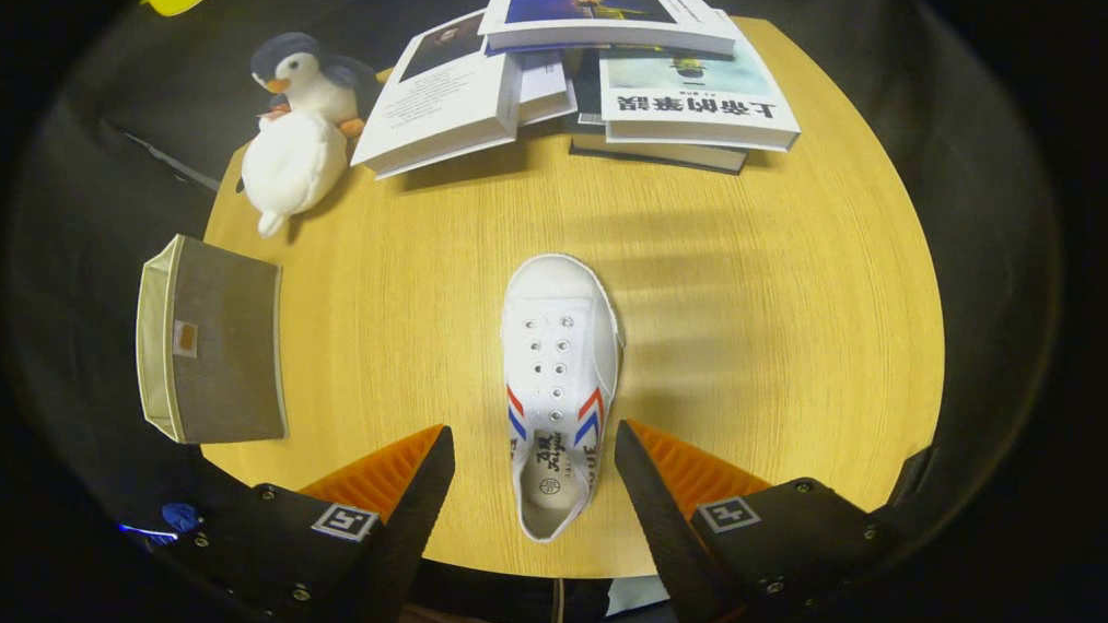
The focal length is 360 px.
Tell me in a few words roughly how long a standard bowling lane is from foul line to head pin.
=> About 18 metres (60 feet)
how far away is the white canvas shoe @ 558,385 from the camera in this shot
=> ~23.2 centimetres.
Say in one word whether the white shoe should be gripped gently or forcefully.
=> Gently
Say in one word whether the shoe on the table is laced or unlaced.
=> Unlaced
checking depth order, the round wooden table @ 764,318 or the thing @ 318,91 nearer the camera?
=> The round wooden table.
From this photo, how wide is the white canvas shoe @ 558,385?
=> ~7.5 centimetres.
The round wooden table @ 764,318 from the white canvas shoe @ 558,385, distance?
=> ~17.6 centimetres.
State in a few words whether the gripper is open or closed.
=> It is open
